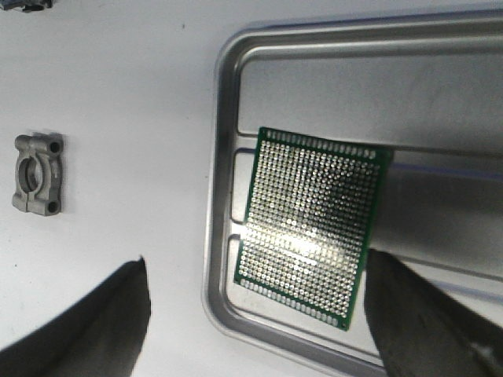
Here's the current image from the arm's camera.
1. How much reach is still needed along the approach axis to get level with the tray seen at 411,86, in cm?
Looks like 5.6 centimetres.
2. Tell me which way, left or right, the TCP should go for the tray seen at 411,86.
Should be right.
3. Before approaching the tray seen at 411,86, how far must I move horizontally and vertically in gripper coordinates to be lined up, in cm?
The gripper should go 5.9 centimetres right and 5.2 centimetres up.
